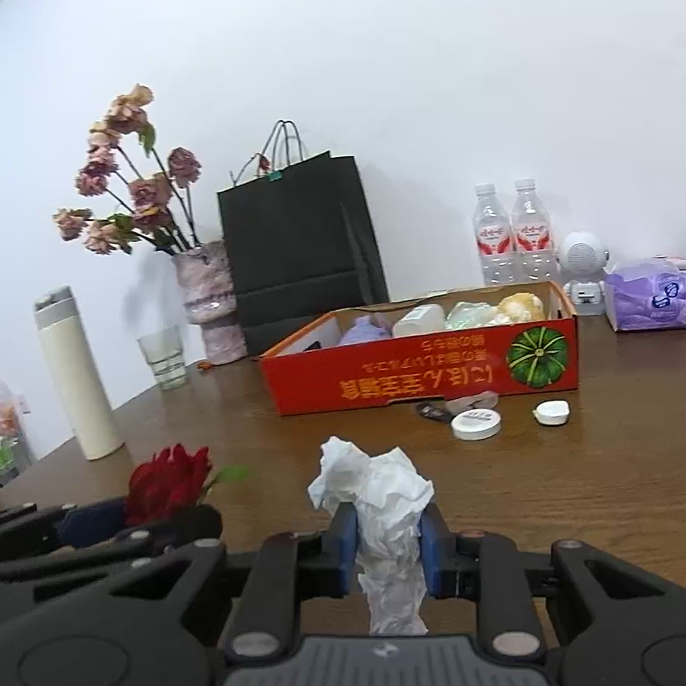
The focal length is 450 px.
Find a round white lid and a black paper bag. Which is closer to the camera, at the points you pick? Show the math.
Round white lid: at (474, 424), depth ≈ 35.3 cm
Black paper bag: at (298, 230), depth ≈ 67.1 cm
Depths: 35.3 < 67.1
Closer: round white lid
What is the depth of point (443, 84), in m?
0.598
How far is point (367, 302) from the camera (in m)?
0.693
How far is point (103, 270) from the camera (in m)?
0.975
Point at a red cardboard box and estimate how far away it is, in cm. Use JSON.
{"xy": [312, 375], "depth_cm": 44.5}
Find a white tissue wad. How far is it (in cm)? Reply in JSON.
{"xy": [388, 494], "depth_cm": 12.7}
